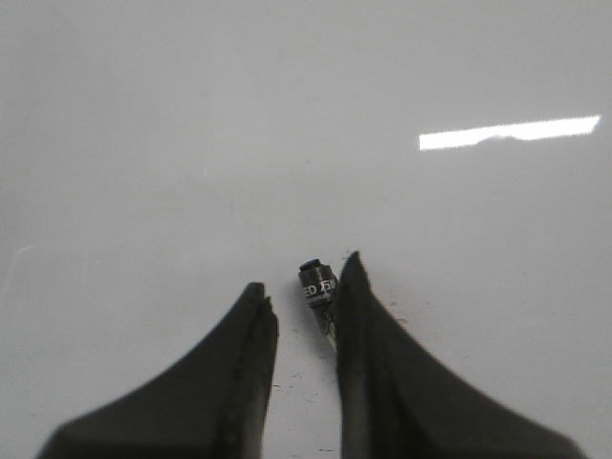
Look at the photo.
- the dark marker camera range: 256 mm.
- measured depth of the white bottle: Not in frame.
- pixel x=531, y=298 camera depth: 270 mm.
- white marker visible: No.
